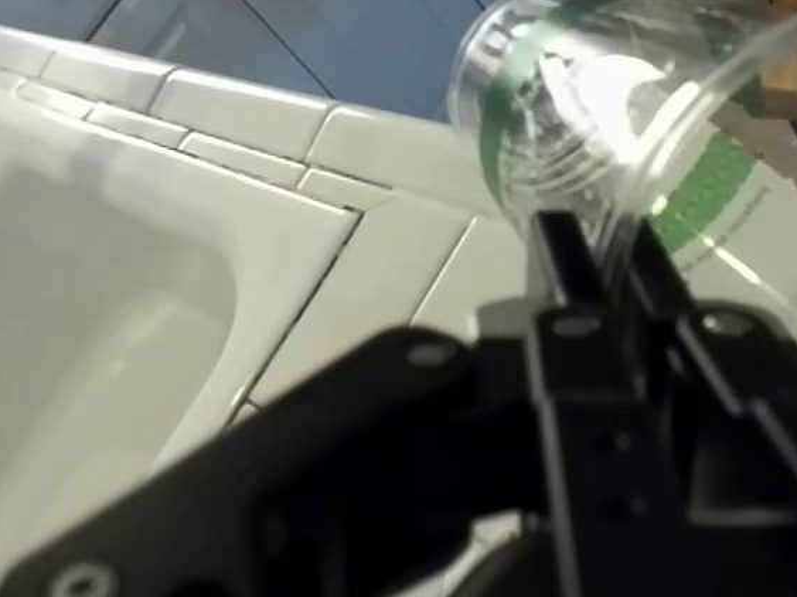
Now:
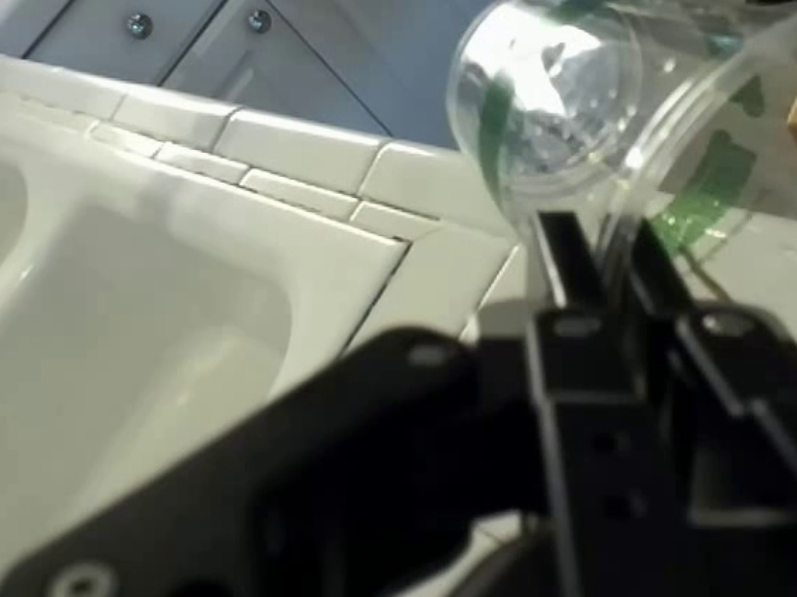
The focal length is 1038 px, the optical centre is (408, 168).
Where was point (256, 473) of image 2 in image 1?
on the gripper
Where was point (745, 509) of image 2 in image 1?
on the gripper
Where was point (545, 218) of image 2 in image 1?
moved
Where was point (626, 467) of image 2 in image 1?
on the gripper
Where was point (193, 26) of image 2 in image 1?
out of view
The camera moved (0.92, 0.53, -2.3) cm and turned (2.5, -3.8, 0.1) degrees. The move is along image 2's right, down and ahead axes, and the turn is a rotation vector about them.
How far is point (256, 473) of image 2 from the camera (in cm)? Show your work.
Match in image 1: it moves with the camera, so can't triangulate
Depth by eye ≈ 9.9 cm
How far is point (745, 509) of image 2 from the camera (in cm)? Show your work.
Match in image 1: it moves with the camera, so can't triangulate
Depth by eye ≈ 10.2 cm
